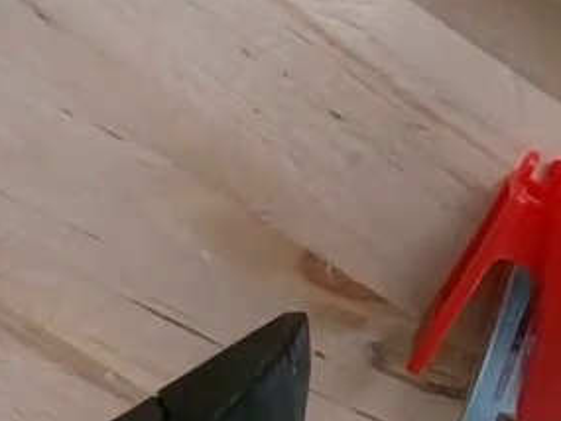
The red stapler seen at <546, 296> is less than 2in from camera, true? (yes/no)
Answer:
no
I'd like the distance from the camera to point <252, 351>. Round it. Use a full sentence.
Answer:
The distance from the camera to point <252, 351> comes out to 4in.
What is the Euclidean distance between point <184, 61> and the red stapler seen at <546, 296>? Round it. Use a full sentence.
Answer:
Taking depth into account, point <184, 61> and the red stapler seen at <546, 296> are 3in apart.
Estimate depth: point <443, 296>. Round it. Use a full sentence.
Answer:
The distance from the camera to point <443, 296> comes out to 4in.
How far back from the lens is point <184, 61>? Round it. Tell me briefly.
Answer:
In camera coordinates, point <184, 61> has a depth of 4in.
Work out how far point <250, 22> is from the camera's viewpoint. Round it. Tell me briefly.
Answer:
The depth at point <250, 22> is 4in.
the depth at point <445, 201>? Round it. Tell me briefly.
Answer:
Point <445, 201> is at a depth of 4in.
